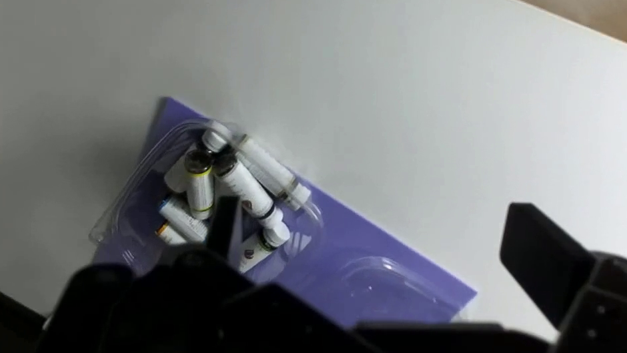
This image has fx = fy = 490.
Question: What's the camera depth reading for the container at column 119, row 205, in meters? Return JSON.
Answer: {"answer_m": 0.493}

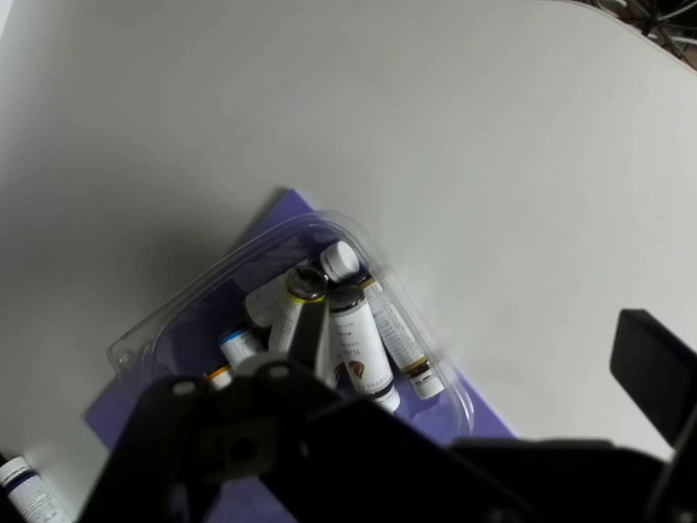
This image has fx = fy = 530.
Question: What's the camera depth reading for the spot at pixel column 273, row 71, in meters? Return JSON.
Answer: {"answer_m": 0.332}

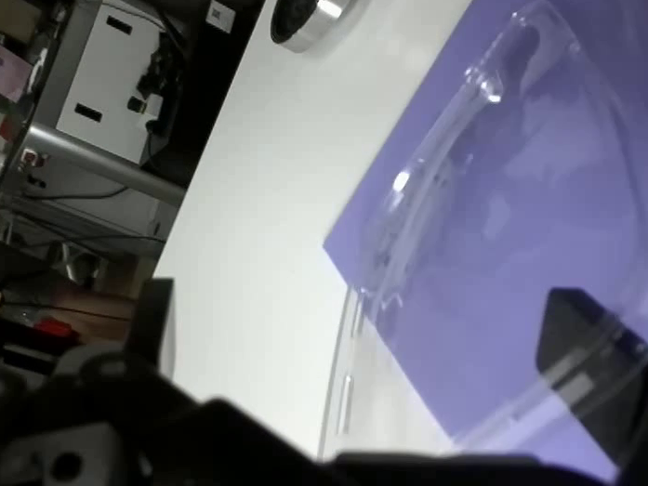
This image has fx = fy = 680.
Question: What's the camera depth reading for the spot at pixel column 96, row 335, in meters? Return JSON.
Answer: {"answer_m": 1.605}

